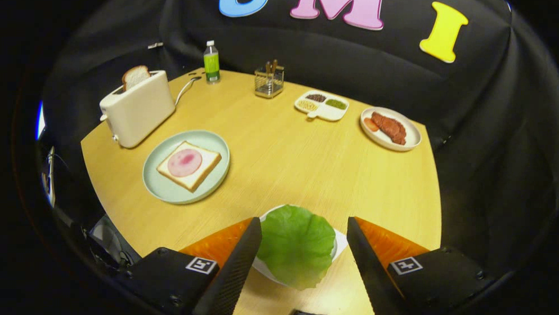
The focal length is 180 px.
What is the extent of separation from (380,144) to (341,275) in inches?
14.20

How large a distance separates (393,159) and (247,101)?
485mm

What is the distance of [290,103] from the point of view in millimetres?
579

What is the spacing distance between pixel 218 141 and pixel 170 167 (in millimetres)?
125

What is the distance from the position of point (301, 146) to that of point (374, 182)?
0.621ft

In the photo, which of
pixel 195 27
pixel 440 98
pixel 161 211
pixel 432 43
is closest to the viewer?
pixel 161 211

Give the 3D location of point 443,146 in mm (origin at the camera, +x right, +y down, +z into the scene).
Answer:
(786, -50, 630)

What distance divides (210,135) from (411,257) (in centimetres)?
42.7

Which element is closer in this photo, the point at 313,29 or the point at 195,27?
the point at 313,29

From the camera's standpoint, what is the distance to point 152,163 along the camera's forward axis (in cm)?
34.0

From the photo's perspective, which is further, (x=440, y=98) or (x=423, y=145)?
(x=440, y=98)

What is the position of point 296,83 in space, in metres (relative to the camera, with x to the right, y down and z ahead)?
(0.064, -0.367, 0.736)

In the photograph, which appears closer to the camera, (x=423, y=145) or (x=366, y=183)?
(x=366, y=183)

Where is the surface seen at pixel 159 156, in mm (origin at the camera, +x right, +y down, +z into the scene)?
(-278, 3, 360)

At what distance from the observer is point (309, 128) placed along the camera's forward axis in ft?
1.57

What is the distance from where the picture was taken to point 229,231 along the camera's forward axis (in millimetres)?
122

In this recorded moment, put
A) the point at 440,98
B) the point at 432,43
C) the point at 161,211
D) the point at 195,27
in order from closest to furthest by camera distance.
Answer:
the point at 161,211 → the point at 432,43 → the point at 440,98 → the point at 195,27

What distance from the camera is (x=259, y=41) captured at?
2.128ft

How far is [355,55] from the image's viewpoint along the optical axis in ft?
1.75

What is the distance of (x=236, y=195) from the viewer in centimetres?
33.2

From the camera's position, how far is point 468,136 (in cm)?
45.9

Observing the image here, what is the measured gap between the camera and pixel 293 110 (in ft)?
1.79

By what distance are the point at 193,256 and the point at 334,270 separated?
0.755ft
